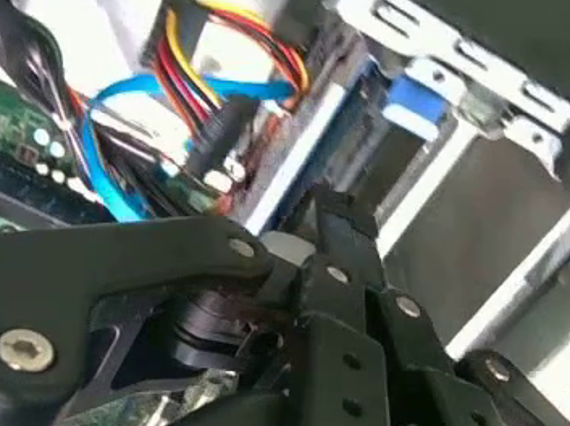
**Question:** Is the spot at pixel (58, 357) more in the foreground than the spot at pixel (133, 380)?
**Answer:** yes

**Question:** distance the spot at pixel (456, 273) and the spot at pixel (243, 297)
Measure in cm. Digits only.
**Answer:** 19.3

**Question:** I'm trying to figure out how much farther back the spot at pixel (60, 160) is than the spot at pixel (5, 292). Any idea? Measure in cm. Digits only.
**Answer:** 27.1

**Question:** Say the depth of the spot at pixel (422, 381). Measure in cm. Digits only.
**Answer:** 9.9

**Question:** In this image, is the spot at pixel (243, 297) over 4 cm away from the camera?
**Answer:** yes

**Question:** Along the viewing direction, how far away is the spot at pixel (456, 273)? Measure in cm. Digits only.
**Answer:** 28.3

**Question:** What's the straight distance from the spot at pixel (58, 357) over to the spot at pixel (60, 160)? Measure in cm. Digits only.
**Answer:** 29.5

